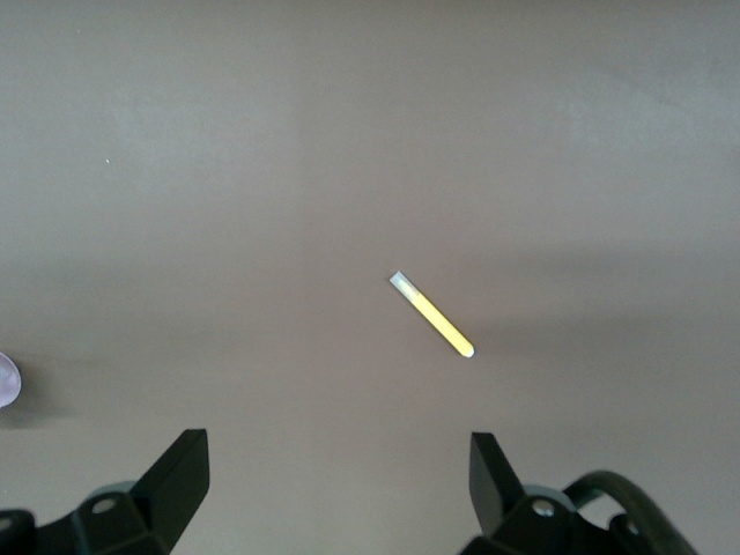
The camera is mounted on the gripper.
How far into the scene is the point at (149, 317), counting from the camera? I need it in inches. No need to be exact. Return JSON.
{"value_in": 21}

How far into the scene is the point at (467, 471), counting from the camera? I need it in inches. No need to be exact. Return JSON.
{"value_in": 22}

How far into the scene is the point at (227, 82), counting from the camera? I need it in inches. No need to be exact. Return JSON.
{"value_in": 18}

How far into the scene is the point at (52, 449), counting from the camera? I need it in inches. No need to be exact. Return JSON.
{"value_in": 23}

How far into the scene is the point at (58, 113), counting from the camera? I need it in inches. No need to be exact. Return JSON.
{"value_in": 19}

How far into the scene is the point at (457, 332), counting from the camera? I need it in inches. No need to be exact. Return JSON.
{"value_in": 20}

